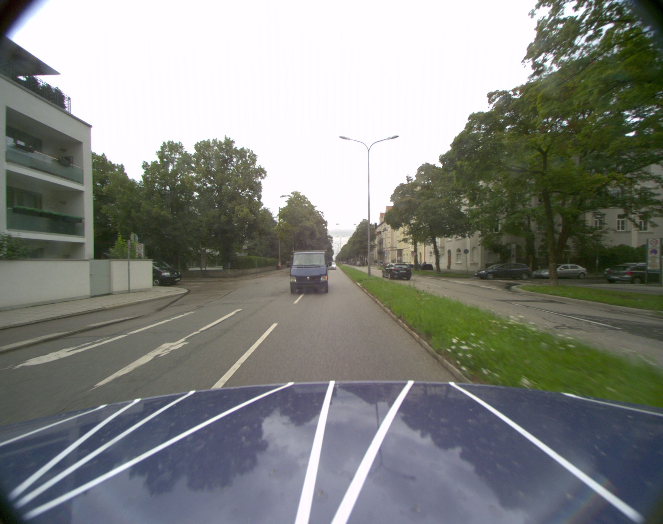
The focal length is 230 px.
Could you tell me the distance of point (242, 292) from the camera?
13610 mm

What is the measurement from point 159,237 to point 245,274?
8.90 meters

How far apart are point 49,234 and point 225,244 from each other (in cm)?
1292

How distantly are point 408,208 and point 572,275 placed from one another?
16152mm

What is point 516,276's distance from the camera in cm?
1969

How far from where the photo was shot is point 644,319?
7.16 metres

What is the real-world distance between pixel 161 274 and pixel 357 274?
15707 mm

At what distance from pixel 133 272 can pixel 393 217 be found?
94.5ft

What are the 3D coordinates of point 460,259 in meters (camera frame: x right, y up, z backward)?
(19.90, 0.87, -36.39)

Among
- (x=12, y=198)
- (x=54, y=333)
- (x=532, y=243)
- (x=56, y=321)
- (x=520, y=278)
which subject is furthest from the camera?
(x=532, y=243)

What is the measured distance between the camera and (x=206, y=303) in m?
10.6

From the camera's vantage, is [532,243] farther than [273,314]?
Yes

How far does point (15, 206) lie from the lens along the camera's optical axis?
1139 cm

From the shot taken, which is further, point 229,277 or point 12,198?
point 229,277

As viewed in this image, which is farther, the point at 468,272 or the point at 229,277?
the point at 468,272

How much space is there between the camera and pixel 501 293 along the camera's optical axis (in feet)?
41.9

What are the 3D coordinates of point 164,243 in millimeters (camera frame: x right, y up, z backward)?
(-16460, 2089, -22755)

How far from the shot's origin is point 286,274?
3059cm

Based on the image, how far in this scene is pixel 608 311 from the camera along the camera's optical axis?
26.4 feet

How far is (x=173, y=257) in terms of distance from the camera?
24.3m

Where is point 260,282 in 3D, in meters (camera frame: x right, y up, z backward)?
(-5.97, -1.51, -19.31)

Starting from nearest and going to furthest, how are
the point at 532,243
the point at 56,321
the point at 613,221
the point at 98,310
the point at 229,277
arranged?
the point at 56,321
the point at 98,310
the point at 229,277
the point at 532,243
the point at 613,221

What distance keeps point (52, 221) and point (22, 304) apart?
19.8 feet
